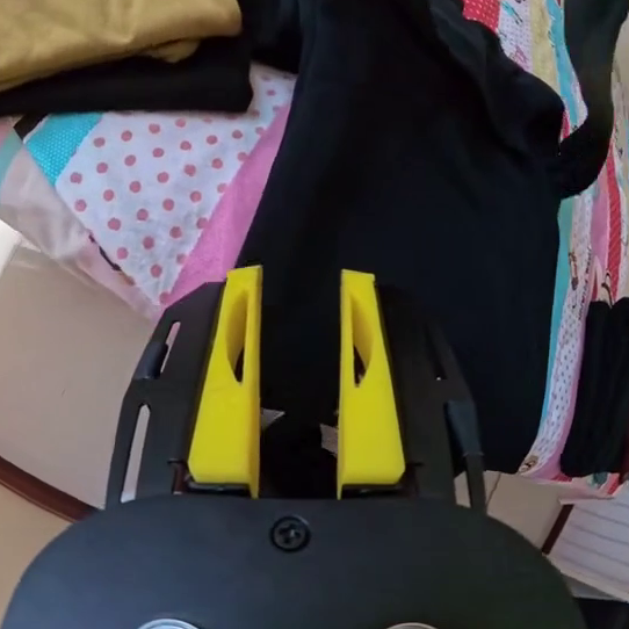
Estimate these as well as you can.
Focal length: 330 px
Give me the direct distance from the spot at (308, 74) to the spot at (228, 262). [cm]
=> 16.6
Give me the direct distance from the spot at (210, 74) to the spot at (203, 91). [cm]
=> 1.5
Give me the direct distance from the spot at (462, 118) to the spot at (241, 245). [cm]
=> 30.3
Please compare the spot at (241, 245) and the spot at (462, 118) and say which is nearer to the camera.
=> spot at (241, 245)
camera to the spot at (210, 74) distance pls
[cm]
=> 20.5
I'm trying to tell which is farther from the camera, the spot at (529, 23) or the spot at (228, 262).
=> spot at (529, 23)
